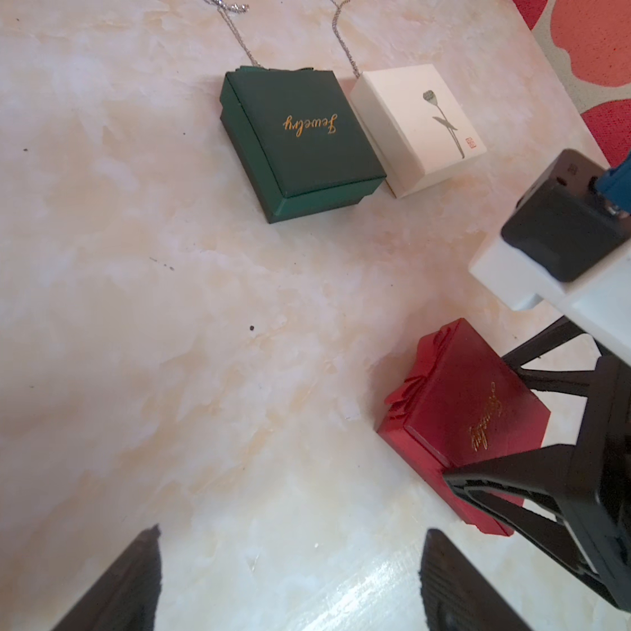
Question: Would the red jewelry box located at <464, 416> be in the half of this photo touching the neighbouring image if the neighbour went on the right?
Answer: Yes

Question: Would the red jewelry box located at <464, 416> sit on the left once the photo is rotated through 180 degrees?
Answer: Yes

